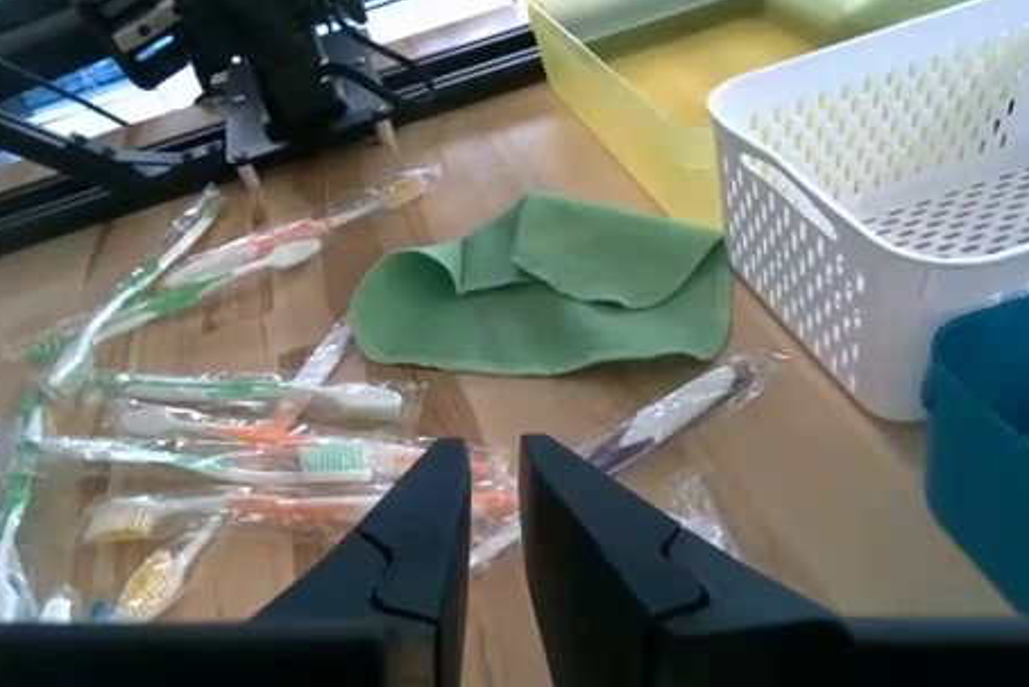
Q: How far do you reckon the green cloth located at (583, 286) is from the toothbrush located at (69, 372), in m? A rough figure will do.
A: Somewhere around 0.28 metres.
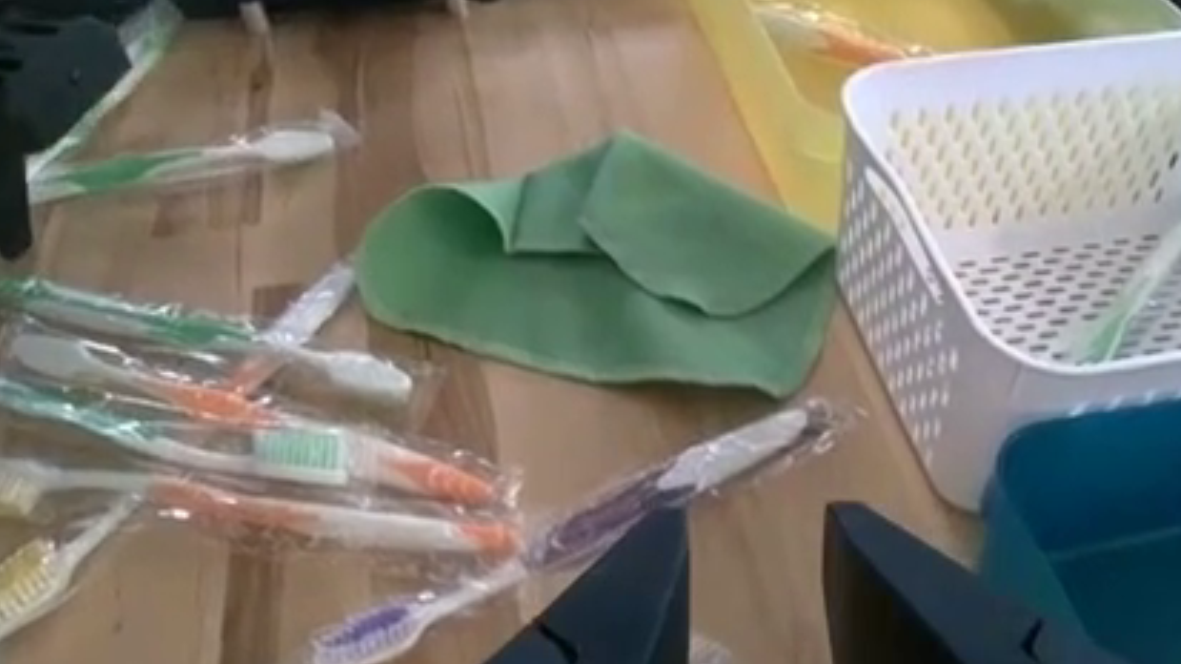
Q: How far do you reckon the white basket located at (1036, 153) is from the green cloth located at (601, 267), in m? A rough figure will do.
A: Somewhere around 0.18 metres.
